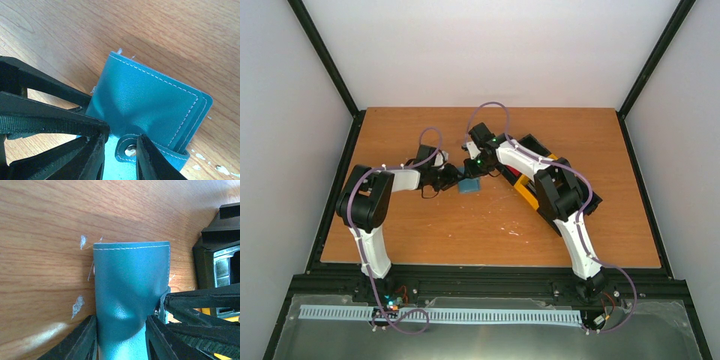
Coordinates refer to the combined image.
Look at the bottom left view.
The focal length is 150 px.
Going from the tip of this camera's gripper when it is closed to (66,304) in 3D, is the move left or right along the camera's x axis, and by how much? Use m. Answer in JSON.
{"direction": "left", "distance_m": 0.031}

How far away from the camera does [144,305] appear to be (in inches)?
3.70

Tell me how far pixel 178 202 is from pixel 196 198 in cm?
5.3

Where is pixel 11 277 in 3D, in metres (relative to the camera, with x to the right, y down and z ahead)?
(-0.047, 0.003, 0.064)

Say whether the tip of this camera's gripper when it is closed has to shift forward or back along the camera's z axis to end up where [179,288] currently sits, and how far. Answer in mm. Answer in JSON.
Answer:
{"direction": "forward", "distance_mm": 92}

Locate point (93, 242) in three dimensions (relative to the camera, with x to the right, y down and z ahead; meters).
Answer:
(-0.016, -0.017, 0.091)

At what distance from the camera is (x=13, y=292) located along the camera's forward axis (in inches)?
2.56

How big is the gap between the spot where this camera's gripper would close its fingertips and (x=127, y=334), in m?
0.008

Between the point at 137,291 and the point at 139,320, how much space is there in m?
0.020

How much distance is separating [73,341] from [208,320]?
9.7 centimetres

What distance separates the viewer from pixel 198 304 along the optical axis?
0.098 metres

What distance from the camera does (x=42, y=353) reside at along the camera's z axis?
0.077 meters

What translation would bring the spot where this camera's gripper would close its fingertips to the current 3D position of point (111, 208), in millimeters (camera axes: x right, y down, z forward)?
(-6, -76, 3)

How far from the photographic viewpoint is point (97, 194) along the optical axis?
8.9 centimetres

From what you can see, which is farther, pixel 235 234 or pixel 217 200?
pixel 217 200

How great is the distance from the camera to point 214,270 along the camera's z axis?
0.172 metres

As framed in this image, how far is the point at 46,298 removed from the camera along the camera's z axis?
0.075m

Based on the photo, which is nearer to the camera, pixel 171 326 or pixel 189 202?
pixel 171 326

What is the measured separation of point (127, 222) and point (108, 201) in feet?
0.069

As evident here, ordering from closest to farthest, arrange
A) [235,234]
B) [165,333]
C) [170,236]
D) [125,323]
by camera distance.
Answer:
1. [165,333]
2. [125,323]
3. [170,236]
4. [235,234]

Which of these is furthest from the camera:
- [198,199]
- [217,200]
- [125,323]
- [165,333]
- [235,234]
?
[217,200]

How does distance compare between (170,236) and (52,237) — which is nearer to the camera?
(52,237)

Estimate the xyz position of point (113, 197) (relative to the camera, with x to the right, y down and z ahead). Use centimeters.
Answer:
(-0.4, -4.8, 9.7)

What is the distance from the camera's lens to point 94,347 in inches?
3.55

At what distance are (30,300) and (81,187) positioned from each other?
0.214ft

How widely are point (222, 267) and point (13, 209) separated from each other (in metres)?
0.201

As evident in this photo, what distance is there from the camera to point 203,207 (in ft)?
0.695
